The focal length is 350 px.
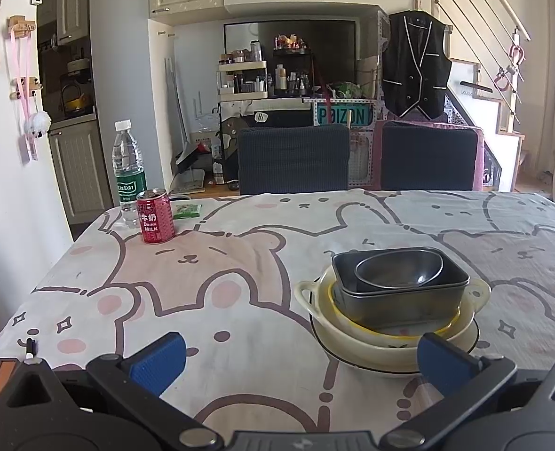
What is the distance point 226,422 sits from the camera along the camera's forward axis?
29.8 cm

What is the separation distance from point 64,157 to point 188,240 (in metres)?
2.236

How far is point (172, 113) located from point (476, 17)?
2305mm

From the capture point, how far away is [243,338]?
1.331 ft

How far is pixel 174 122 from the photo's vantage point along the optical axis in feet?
8.234

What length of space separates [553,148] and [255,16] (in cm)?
278.5

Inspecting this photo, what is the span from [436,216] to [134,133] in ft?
6.838

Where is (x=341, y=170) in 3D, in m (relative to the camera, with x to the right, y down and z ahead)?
(0.225, -0.196, 1.220)

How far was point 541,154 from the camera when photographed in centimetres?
260.1

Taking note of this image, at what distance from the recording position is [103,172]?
7.675 ft

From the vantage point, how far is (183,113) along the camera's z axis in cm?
259.8

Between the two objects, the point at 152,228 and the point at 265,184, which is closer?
the point at 152,228

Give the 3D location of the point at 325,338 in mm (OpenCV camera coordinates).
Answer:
(49, 115, 344)

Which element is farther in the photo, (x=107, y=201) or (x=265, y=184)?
(x=107, y=201)

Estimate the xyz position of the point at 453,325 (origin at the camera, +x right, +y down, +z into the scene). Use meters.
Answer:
(0.179, 0.100, 0.315)

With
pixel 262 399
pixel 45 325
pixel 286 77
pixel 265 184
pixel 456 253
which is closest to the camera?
pixel 262 399

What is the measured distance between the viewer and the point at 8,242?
0.889 meters

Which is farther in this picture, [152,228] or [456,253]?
[152,228]

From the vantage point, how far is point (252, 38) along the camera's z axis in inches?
91.14

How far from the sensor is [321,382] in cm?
33.8

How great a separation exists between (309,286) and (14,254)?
3.435 ft

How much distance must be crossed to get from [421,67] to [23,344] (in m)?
2.331

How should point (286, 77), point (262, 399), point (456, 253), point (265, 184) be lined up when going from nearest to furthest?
point (262, 399) → point (456, 253) → point (265, 184) → point (286, 77)
